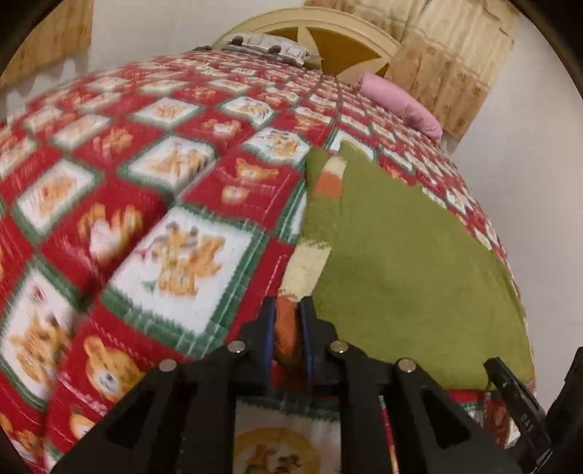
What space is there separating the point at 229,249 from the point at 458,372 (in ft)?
0.623

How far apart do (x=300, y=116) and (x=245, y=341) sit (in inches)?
14.23

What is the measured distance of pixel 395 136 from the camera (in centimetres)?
52.2

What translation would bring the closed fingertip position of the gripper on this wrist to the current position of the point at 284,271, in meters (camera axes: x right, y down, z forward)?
(0.000, -0.022, 0.008)

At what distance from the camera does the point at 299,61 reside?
34.80 inches

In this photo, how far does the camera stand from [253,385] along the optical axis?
0.204 feet

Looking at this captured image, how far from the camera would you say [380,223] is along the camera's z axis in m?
0.179

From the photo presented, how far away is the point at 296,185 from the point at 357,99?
82.2 cm

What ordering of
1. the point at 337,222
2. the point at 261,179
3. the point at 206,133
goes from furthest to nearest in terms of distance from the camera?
the point at 206,133 → the point at 261,179 → the point at 337,222

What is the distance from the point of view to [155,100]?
237mm

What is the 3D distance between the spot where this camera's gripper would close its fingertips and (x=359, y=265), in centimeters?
5.6

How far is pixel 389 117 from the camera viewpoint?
754mm

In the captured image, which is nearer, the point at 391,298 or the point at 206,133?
the point at 391,298

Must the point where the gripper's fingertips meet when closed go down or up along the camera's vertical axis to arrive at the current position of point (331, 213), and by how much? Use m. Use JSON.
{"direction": "up", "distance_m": 0.063}

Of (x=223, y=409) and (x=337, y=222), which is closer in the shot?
(x=223, y=409)

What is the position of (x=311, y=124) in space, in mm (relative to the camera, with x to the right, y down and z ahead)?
(43, -200, 314)

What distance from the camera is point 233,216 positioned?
151 mm

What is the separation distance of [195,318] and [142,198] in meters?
0.103

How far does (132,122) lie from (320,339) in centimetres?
29.6

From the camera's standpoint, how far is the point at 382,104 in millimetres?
857

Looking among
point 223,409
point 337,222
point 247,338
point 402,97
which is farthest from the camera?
point 402,97

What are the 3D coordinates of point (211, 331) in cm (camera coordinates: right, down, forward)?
(-3.5, 3.9, 10.0)

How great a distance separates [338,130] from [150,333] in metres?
0.370

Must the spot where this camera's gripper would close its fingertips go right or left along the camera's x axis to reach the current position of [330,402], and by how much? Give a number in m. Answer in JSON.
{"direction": "right", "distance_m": 0.024}

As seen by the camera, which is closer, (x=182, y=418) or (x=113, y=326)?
(x=182, y=418)

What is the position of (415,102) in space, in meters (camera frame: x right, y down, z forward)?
(0.696, -0.789, 0.843)

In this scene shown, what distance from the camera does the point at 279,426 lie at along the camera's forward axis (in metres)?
0.081
